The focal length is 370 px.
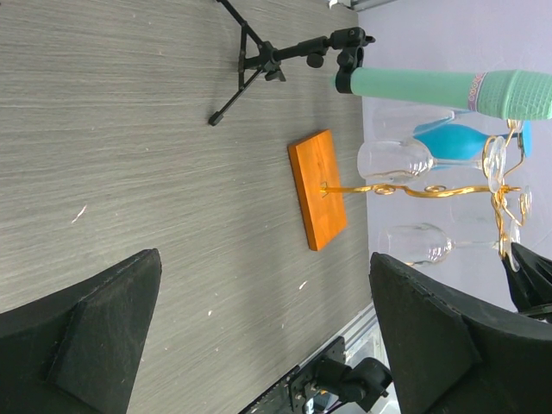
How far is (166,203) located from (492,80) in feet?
1.269

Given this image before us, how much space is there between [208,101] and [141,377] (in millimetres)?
380

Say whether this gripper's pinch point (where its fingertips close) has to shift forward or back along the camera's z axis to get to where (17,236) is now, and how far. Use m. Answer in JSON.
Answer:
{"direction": "forward", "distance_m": 0.207}

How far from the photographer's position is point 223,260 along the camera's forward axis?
22.32 inches

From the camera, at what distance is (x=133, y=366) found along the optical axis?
0.384ft

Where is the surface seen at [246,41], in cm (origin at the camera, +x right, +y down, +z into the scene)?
(-4.6, -25.5, 57.3)

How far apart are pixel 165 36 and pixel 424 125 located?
46.5 cm

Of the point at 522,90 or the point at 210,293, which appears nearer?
the point at 522,90

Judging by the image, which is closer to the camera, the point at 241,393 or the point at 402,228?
the point at 402,228

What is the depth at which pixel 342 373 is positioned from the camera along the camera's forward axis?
2.412ft

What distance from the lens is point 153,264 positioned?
13.8 cm

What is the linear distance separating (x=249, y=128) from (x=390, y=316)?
0.507 metres

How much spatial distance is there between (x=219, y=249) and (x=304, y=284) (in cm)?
23.8

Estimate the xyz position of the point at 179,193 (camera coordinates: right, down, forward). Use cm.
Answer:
(-12.9, -1.8, 49.9)

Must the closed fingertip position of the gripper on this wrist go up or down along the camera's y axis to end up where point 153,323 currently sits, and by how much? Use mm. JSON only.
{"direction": "down", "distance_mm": 132}

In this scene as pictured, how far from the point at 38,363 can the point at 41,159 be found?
14.37 inches

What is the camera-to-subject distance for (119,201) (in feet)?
1.426

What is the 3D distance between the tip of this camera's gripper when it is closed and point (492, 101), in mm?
308

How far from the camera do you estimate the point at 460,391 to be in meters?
0.077

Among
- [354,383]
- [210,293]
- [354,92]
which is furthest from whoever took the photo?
[354,383]

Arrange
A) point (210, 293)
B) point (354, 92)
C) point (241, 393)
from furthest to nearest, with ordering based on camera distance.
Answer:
point (241, 393)
point (210, 293)
point (354, 92)

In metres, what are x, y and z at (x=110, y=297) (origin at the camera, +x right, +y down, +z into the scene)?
(-0.045, 0.025, 0.099)

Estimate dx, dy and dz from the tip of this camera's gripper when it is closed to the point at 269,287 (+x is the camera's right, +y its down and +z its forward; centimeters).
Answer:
(-0.6, 12.2, 50.2)

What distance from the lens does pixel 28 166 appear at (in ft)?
1.182

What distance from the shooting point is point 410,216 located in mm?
907

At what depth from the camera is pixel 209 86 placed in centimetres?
52.8

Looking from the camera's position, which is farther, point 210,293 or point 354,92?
point 210,293
